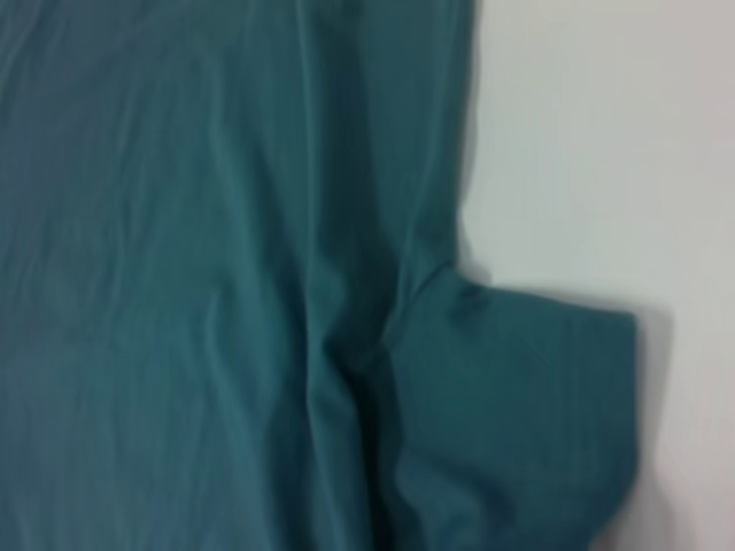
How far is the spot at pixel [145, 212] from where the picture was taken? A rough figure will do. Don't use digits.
sixteen inches
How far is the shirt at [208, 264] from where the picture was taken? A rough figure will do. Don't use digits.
fourteen inches
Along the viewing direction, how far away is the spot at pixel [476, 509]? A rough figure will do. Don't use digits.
nine inches
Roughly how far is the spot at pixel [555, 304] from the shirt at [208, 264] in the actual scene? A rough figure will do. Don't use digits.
seven inches
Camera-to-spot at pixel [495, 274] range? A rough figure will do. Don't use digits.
ten inches
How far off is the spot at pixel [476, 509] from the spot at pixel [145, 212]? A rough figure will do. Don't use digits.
ten inches
